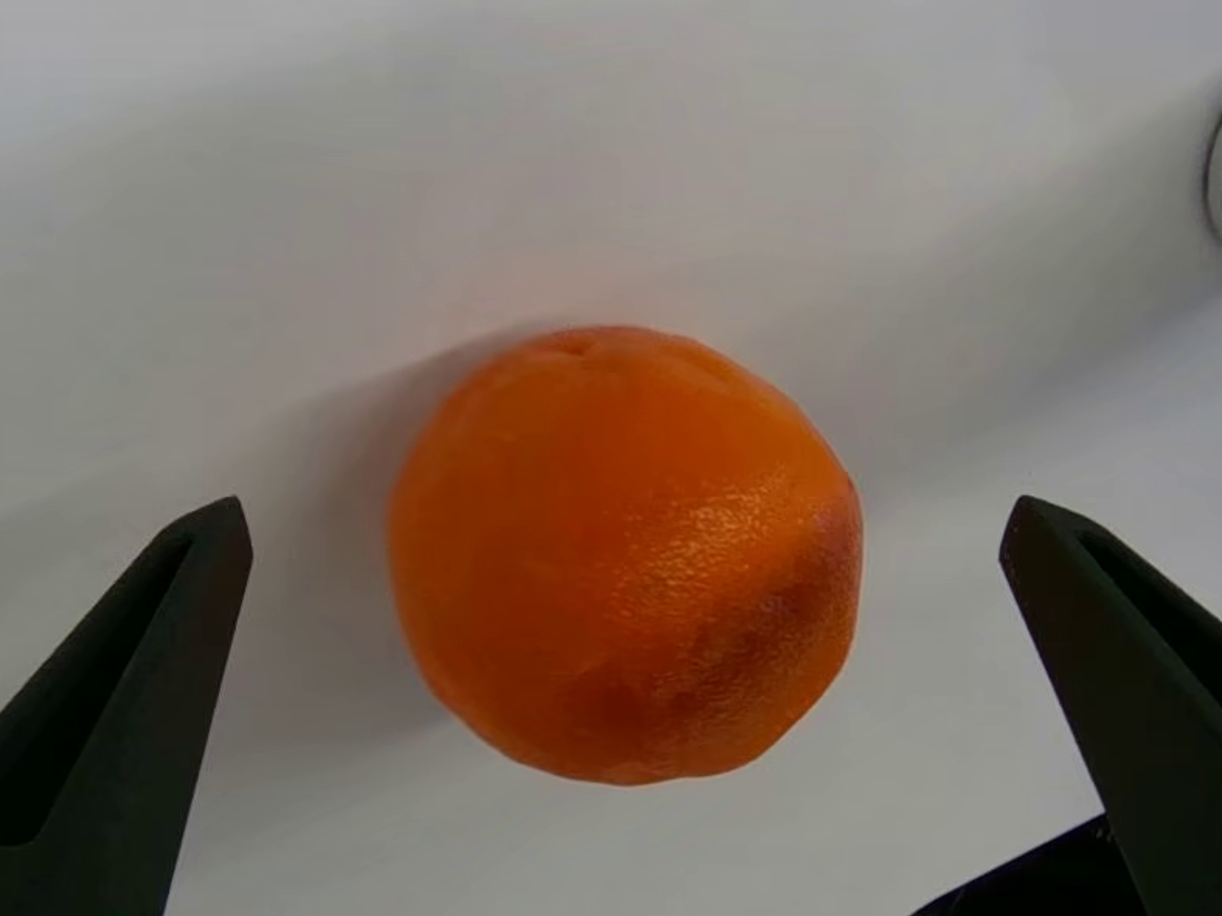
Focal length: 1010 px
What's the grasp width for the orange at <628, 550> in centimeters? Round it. 7 centimetres.
